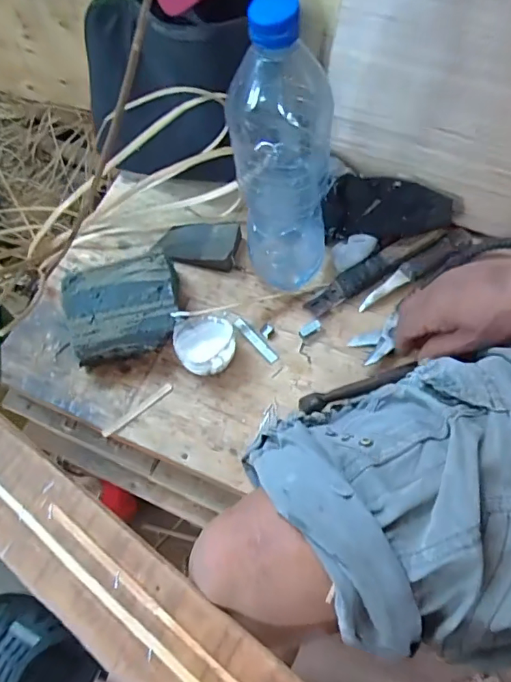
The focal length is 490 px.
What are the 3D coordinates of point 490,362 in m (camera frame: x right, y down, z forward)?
(0.179, 0.016, 0.369)

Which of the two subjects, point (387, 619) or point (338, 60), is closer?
point (387, 619)

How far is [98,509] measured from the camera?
1.229 ft

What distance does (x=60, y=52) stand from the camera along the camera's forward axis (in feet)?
3.24

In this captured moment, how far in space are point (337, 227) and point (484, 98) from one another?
0.589 feet

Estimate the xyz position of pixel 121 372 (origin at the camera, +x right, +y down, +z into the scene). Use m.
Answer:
(-0.139, 0.032, 0.504)

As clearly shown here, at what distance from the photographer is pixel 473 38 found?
433 mm

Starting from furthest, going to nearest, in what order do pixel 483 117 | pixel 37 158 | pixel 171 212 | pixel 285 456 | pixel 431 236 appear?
pixel 37 158 > pixel 171 212 > pixel 431 236 > pixel 483 117 > pixel 285 456

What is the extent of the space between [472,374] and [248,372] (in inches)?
8.57

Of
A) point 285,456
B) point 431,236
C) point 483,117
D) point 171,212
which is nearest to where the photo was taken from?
point 285,456

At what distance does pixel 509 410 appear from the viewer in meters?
0.33

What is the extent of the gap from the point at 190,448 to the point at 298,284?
203mm

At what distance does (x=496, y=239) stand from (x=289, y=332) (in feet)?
0.80

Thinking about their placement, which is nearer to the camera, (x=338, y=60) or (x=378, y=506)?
(x=378, y=506)

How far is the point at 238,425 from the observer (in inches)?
18.57

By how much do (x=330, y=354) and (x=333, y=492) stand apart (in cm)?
19.9

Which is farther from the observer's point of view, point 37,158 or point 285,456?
point 37,158

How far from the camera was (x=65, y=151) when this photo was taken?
1099mm

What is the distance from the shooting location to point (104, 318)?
0.48m

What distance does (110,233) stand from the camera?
565mm

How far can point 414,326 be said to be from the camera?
401 millimetres

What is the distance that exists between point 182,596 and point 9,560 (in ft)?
0.47

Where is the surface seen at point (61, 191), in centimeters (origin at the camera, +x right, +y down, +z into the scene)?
(-44.4, -34.3, 111.3)
